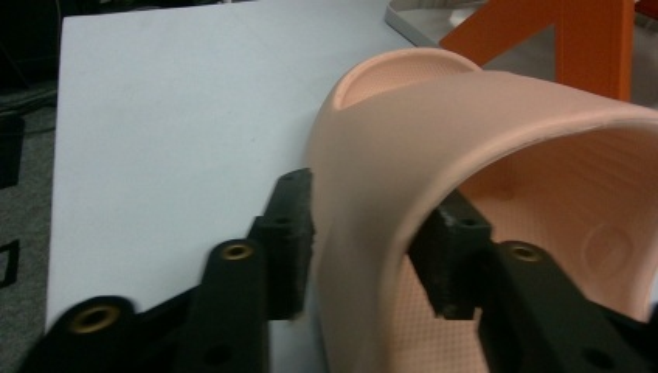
**Question:** I'm trying to figure out if point (107, 263) or point (129, 311) is closer to the camera. Which?
A: point (129, 311) B: point (107, 263)
**Answer:** A

**Question:** Of point (216, 100) and point (509, 348), which is a longer way from the camera?
A: point (509, 348) B: point (216, 100)
**Answer:** B

**Question:** Out of point (311, 94) and point (173, 154), which one is the farther away?
A: point (311, 94) B: point (173, 154)
**Answer:** A

**Question:** How much distance lies between point (107, 263) and point (509, 348), point to point?
A: 14 cm B: 58 cm C: 23 cm D: 36 cm
**Answer:** A

**Question:** depth from camera for point (325, 296)
A: 9 cm B: 5 cm C: 17 cm
**Answer:** A

